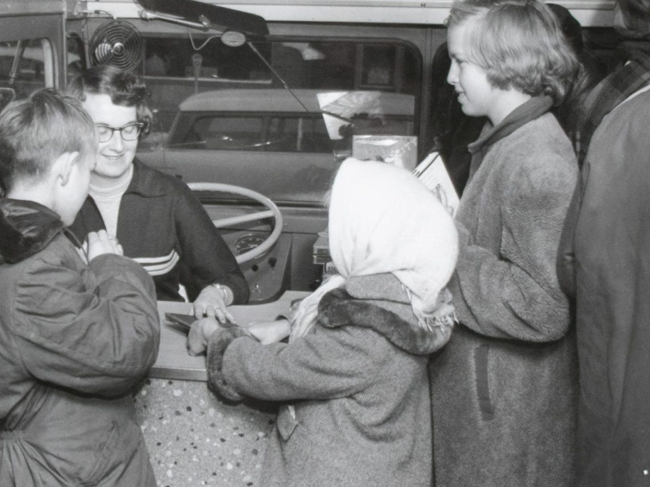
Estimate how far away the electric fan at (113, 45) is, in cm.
386.5
